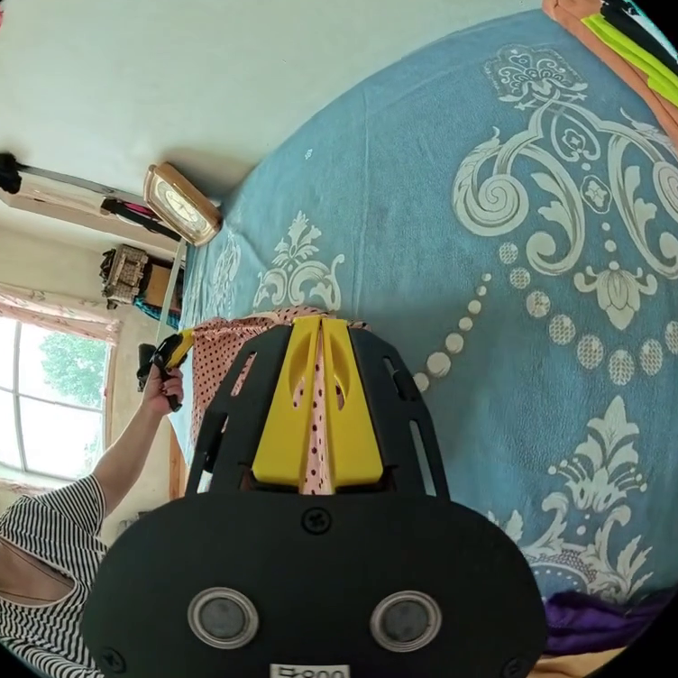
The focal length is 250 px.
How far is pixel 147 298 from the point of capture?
77.66 inches

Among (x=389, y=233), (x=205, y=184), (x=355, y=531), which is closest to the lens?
(x=355, y=531)

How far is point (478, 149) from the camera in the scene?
0.562ft

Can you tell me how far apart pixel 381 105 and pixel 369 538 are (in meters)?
0.435

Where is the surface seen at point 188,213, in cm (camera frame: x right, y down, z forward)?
(-57.0, -48.1, 79.2)

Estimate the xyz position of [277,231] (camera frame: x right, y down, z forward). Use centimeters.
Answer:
(-11.2, -19.8, 43.2)

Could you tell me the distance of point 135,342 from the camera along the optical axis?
2418 mm

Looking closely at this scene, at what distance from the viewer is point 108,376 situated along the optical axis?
7.358ft

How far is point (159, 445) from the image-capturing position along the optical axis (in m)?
2.754

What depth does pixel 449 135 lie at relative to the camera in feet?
0.633

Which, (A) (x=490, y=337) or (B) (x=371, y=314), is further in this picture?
(B) (x=371, y=314)

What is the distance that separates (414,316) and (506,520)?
17.1 centimetres

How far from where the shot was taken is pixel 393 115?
0.817ft

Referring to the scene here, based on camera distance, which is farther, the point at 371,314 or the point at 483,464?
the point at 371,314

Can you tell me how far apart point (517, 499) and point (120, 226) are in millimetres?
2448

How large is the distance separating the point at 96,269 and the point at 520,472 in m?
3.508

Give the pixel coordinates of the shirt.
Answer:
(229, 351)

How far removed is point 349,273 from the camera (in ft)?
0.905
